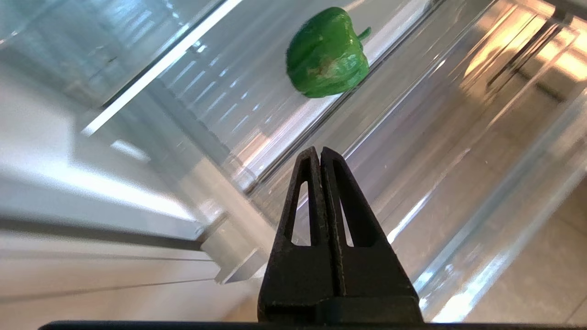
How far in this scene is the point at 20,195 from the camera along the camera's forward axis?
194mm

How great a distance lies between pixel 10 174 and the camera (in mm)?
187

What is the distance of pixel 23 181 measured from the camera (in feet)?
0.635

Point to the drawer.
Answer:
(458, 151)

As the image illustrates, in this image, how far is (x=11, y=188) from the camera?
7.47 inches
